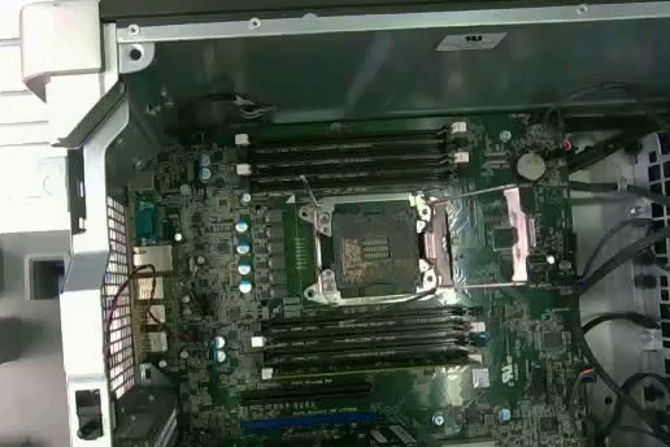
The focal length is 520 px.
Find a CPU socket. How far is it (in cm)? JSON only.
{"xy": [383, 252], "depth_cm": 35.6}
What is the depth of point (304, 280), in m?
0.357
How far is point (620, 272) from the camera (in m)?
0.376
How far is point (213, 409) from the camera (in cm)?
35.3
